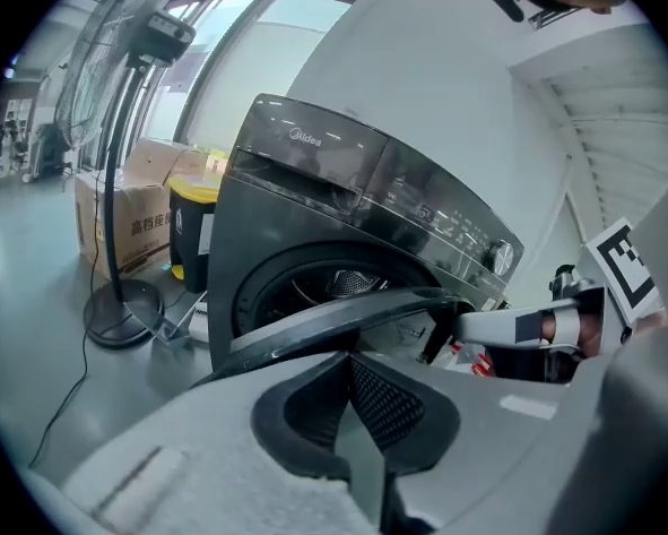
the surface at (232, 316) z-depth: 31.9 centimetres
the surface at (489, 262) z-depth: 24.0 centimetres
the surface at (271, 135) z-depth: 19.3 centimetres
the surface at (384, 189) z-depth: 20.9 centimetres
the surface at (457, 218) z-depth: 21.8 centimetres
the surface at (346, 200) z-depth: 21.8 centimetres
